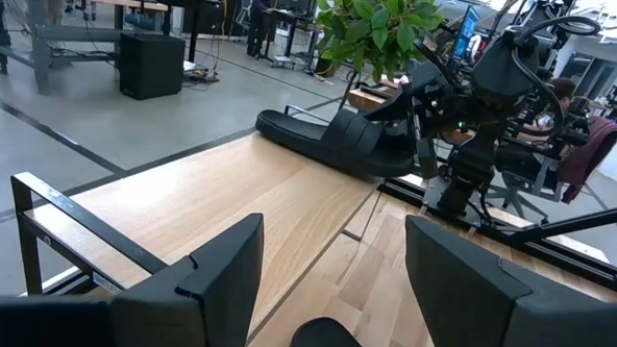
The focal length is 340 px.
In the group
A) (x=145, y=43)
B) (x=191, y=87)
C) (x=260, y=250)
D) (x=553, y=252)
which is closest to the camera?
(x=260, y=250)

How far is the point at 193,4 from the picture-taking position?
3.81 meters

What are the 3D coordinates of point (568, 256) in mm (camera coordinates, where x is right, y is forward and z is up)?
(554, 711, -178)

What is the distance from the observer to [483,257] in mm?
74

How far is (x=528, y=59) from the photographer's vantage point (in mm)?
398

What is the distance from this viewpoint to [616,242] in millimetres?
2840

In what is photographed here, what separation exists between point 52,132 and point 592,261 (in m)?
2.95

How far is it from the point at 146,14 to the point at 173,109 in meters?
1.22

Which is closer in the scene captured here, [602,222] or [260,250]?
[260,250]

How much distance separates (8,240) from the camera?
1463 millimetres

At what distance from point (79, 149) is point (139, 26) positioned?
2.04 m

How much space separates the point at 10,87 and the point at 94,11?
3.394 feet

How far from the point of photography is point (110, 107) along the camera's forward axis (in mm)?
2973

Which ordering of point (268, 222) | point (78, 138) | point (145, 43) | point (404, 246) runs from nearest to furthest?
point (268, 222) → point (404, 246) → point (78, 138) → point (145, 43)

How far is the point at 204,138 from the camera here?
2.91 metres

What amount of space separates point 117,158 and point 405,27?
2245 mm

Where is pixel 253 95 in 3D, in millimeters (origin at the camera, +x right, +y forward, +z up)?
(-716, 4424, 1023)

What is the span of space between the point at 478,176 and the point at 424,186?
173 mm

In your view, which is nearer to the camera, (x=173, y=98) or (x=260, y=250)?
(x=260, y=250)

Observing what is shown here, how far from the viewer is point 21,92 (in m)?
2.81

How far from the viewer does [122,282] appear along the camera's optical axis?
0.23m

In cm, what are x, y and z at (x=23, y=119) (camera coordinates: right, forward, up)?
(-207.7, 243.2, 39.5)
